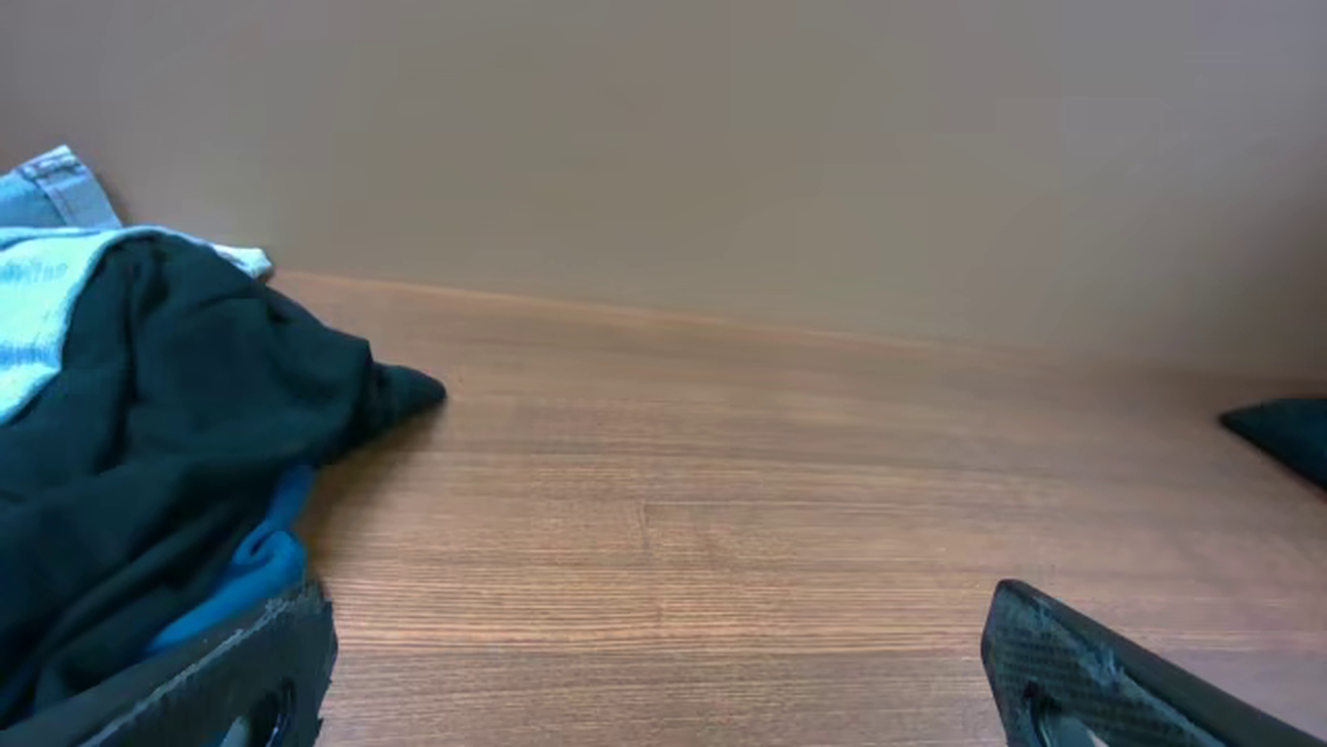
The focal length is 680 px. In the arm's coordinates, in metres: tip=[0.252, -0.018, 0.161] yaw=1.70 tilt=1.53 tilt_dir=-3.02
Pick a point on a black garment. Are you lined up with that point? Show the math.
Black garment: pixel (210, 393)
Spot straight below the gripper: below the image
Offset right in the image ≈ -0.184 m
Offset up in the image ≈ 0.189 m
Image right, in the arm's axes = (cos(yaw), sin(yaw)) = (cos(1.70), sin(1.70)) = (-0.129, 0.992)
Image up, in the arm's axes = (-sin(yaw), cos(yaw)) = (-0.992, -0.129)
Move = offset right · image right + offset up · image up = -0.184 · (-0.129, 0.992) + 0.189 · (-0.992, -0.129) = (-0.164, -0.207) m
Target = tip + move = (0.252, -0.018) + (-0.164, -0.207) = (0.088, -0.225) m
Length of the move = √((-0.164)² + (-0.207)²) = 0.264 m
Lined up (within 0.02 m)? 0.264 ≥ 0.02, so no
